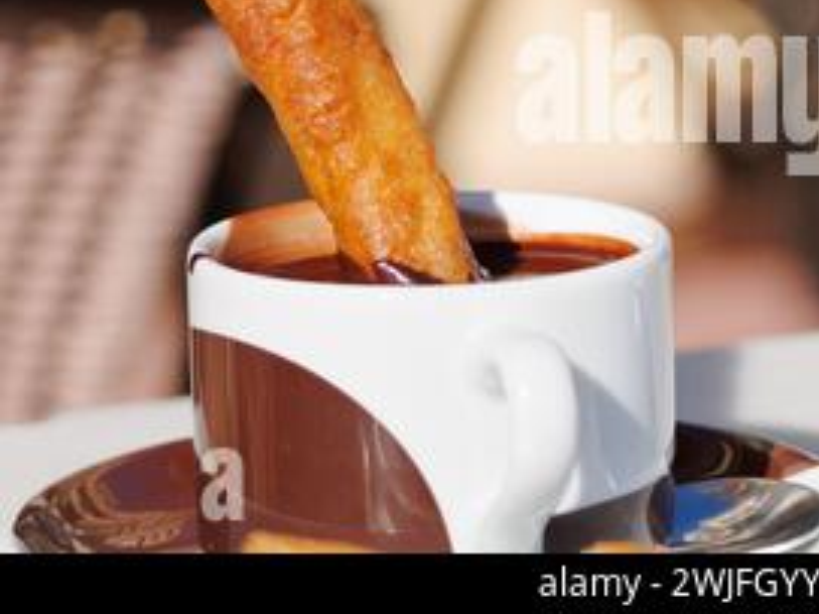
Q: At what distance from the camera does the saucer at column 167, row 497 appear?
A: about 678 mm
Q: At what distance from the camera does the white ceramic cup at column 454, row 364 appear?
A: about 614 mm
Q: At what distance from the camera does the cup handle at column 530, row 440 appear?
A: about 599 mm
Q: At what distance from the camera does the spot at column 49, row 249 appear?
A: about 976 mm
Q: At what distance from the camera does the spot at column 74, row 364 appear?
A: about 960 mm
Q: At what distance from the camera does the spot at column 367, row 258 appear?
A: about 639 mm
